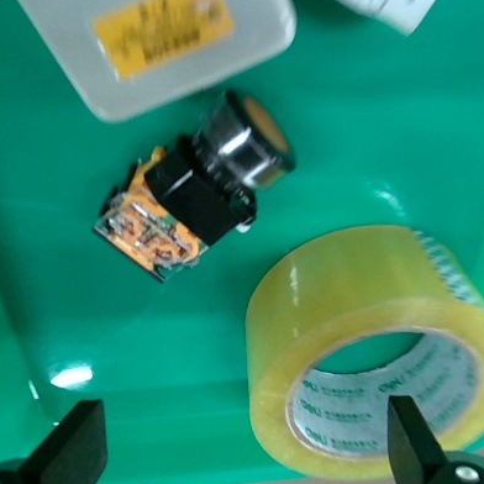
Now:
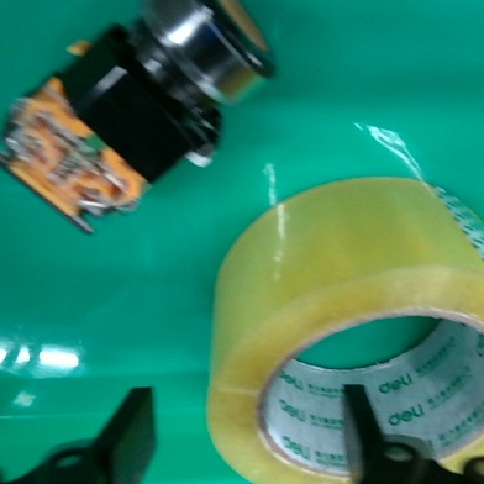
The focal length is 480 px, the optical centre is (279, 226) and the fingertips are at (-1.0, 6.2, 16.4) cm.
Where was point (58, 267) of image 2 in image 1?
[127, 304]
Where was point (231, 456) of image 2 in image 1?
[268, 444]
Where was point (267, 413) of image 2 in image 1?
[294, 410]
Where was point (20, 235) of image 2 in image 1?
[100, 281]
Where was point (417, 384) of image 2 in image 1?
[409, 383]
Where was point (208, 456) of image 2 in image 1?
[244, 450]
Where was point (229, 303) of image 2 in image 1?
[262, 327]
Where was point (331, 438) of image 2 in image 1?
[343, 429]
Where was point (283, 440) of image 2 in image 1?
[306, 430]
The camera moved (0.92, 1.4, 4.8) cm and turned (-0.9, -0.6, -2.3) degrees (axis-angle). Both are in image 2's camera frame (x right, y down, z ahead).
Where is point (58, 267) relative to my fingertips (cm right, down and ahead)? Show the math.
In image 1: (127, 304)
Lens distortion: small
Corrected for the turn = (127, 304) rotated by (0.9, 0.6, 2.3) degrees = (130, 290)
Shift in x = 130 - 58 = 72 px
Pixels from centre = 130 - 279 = -149 px
Depth = (focal length * move right - pixels from centre * move ahead) / shift = (480 * 0.92 - (-149) * 4.8) / 72 = (441.6 - (-715.2)) / 72 = 1156.8 / 72 = 16.1 cm
Right of the camera = (x - centre x) * depth / focal length = (58 - 279) * 16.1 / 480 = -7.4 cm
Down from the camera = (y - centre y) * depth / focal length = (267 - 226) * 16.1 / 480 = 1.4 cm
Offset = (right, down, depth) - fingertips = (-7.4, 1.4, 16.1) - (-1.0, 6.2, 16.4) = (-6.4, -4.8, -0.3) cm
Would the fingertips close on that exact spot? no
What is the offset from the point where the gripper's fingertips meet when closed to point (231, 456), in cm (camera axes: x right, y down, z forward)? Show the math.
In image 1: (268, 444)
Lens distortion: small
Corrected for the turn = (268, 444) rotated by (0.9, 0.6, 2.3) degrees = (265, 434)
Shift in x = 265 - 231 = 34 px
Pixels from centre = 265 - 279 = -14 px
Depth = (focal length * move right - pixels from centre * move ahead) / shift = (480 * 0.92 - (-14) * 4.8) / 34 = (441.6 - (-67.2)) / 34 = 508.8 / 34 = 15.0 cm
Right of the camera = (x - centre x) * depth / focal length = (231 - 279) * 15.0 / 480 = -1.5 cm
Down from the camera = (y - centre y) * depth / focal length = (456 - 226) * 15.0 / 480 = 7.2 cm
Offset = (right, down, depth) - fingertips = (-1.5, 7.2, 15.0) - (-1.0, 6.2, 16.4) = (-0.5, 1.0, -1.4) cm
Would the fingertips close on that exact spot? yes
